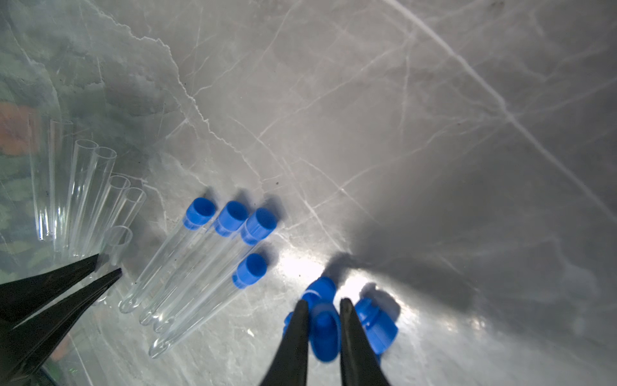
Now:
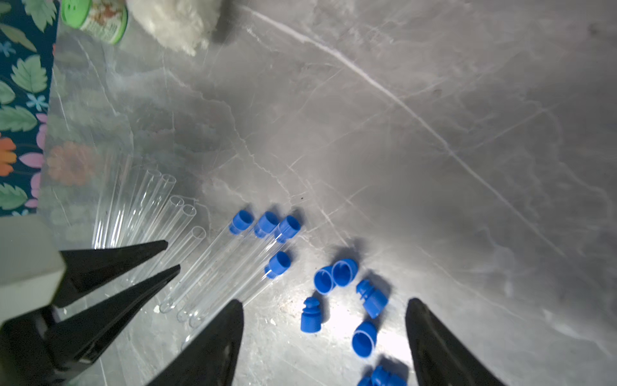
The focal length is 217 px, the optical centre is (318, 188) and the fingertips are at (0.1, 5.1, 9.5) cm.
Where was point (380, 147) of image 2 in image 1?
[390, 109]
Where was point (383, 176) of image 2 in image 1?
[395, 155]
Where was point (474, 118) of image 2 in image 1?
[559, 55]
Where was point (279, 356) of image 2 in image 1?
[260, 369]
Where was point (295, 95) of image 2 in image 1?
[259, 23]
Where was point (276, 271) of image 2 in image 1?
[246, 281]
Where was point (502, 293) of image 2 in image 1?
[568, 330]
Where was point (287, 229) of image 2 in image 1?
[257, 229]
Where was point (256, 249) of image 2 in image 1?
[223, 248]
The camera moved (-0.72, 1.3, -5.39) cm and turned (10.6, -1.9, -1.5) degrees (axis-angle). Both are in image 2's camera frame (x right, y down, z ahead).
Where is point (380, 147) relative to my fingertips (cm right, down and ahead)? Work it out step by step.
In image 1: (390, 109)
Lens distortion: small
Corrected for the turn = (390, 109) rotated by (-10.6, 1.9, 1.5) degrees = (396, 153)
Shift in x = 396 - 380 = 16 px
Pixels from centre = 396 - 318 = 78 px
Depth = (focal length * move right - pixels from centre * move ahead) / shift = (217 * (-0.72) - 78 * (-5.39)) / 16 = (-156.24 - (-420.42)) / 16 = 264.18 / 16 = 16.5 cm
Right of the camera: about 4.7 cm
Down from the camera: about -2.9 cm
Offset = (right, down, depth) - fingertips = (4.7, -2.9, 16.5) - (0.1, 5.1, 9.5) = (4.6, -8.0, 7.0) cm
If I closed now, would that point be between the fingertips? no
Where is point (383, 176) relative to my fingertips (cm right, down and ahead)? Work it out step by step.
In image 1: (395, 155)
Lens distortion: small
Corrected for the turn = (395, 155) rotated by (-10.6, 1.9, 1.5) degrees = (403, 197)
Shift in y = 197 - 176 = 21 px
Pixels from centre = 197 - 188 = 9 px
Depth = (focal length * move down - pixels from centre * move ahead) / shift = (217 * 1.3 - 9 * (-5.39)) / 21 = (282.1 - (-48.51)) / 21 = 330.61 / 21 = 15.7 cm
Right of the camera = (x - centre x) * depth / focal length = (383 - 318) * 15.7 / 217 = 4.7 cm
Down from the camera = (y - centre y) * depth / focal length = (176 - 188) * 15.7 / 217 = -0.9 cm
Offset = (right, down, depth) - fingertips = (4.7, -0.9, 15.7) - (0.1, 5.1, 9.5) = (4.6, -6.0, 6.2) cm
If I closed now, would that point be between the fingertips? no
